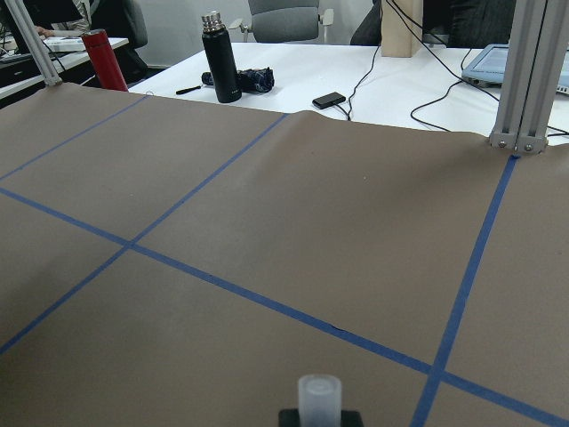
Given 200 cm, is the point at 225,173 nearer the camera than that? Format: JSON
Answer: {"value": true}
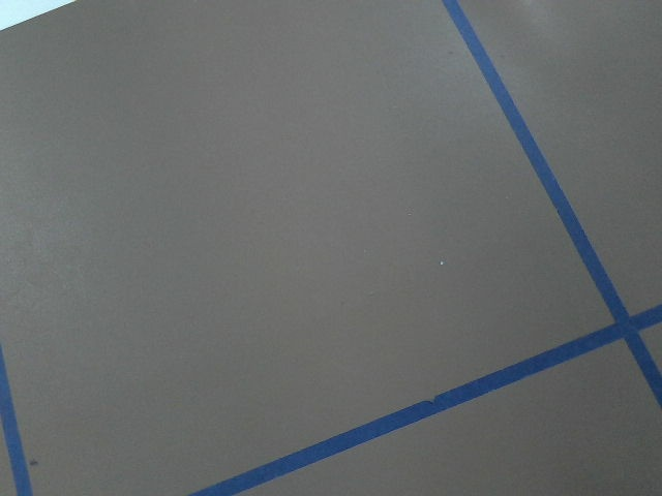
Given 20 cm, is the point at 563,243 nearer the camera than that? Format: JSON
Answer: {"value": false}
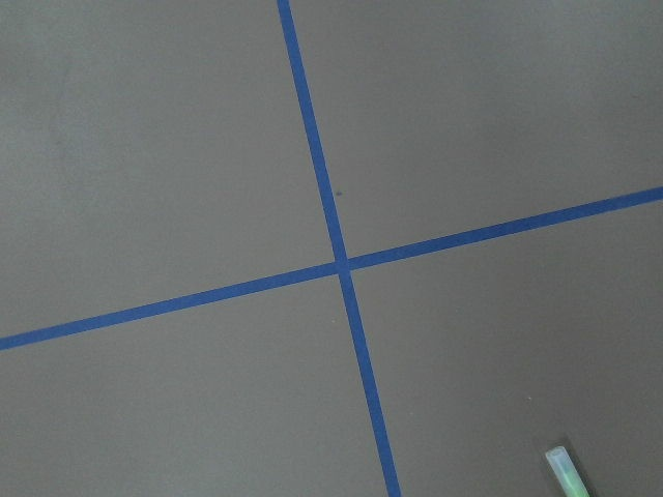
Given 80 cm, is the point at 294,86 nearer the camera than that? Format: JSON
Answer: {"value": true}
